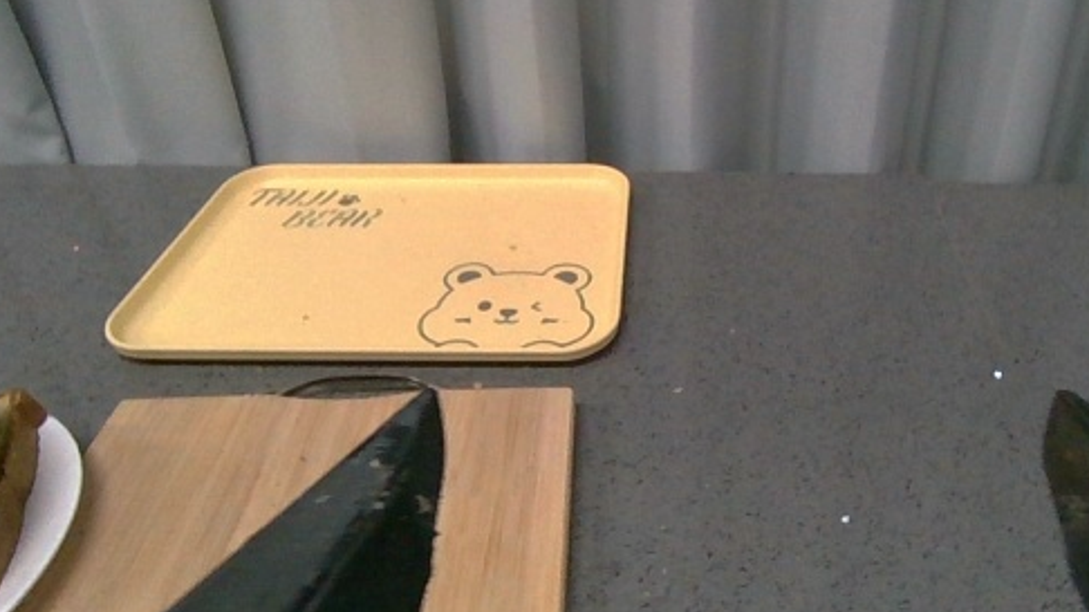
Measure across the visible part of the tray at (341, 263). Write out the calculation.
True span ≈ 31.1 cm
Edges: (157, 262), (624, 262)
Span in the image = 624 − 157 = 467 px
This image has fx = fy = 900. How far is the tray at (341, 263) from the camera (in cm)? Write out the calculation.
Distance from the camera = focal length × true span / span in the image = 900 × 31.1 / 467 = 59.9 cm
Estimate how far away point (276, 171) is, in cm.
71.7
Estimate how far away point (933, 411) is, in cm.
47.9
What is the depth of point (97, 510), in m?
0.407
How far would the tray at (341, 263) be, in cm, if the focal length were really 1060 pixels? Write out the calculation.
Distance from the camera = focal length × true span / span in the image = 1060 × 31.1 / 467 = 70.6 cm
